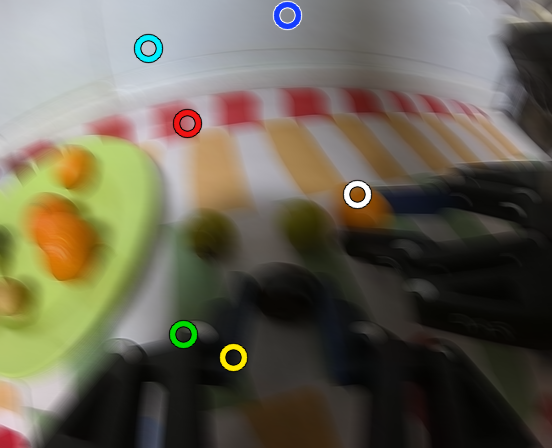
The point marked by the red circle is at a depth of 0.228 metres.
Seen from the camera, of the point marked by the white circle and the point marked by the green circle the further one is the point marked by the white circle.
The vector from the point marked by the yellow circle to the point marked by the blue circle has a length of 0.281 metres.
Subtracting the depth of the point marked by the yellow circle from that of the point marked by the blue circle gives 0.124 metres.
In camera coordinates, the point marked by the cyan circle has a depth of 0.182 metres.
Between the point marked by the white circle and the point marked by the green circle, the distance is 0.118 metres.
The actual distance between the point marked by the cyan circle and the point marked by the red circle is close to 0.090 metres.
